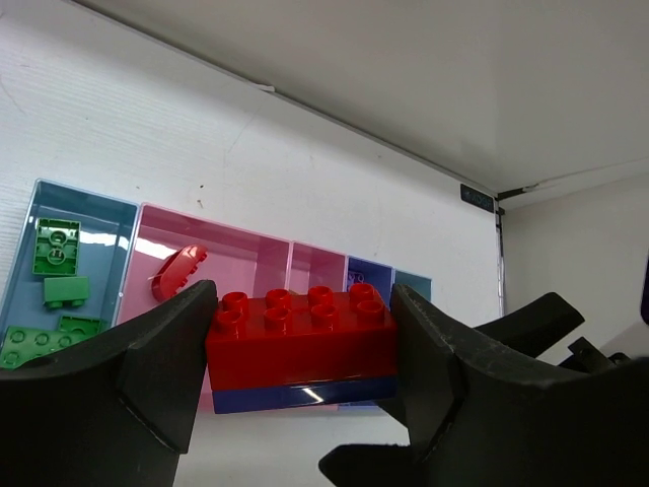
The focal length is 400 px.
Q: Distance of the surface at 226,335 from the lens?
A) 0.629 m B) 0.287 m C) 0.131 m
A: C
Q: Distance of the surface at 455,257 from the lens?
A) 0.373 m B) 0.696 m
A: B
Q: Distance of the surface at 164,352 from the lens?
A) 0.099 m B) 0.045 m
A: A
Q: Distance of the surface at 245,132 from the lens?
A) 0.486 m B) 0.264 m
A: A
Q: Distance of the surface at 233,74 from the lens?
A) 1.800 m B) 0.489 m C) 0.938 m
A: B
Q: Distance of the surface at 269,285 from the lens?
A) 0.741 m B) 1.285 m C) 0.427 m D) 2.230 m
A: C
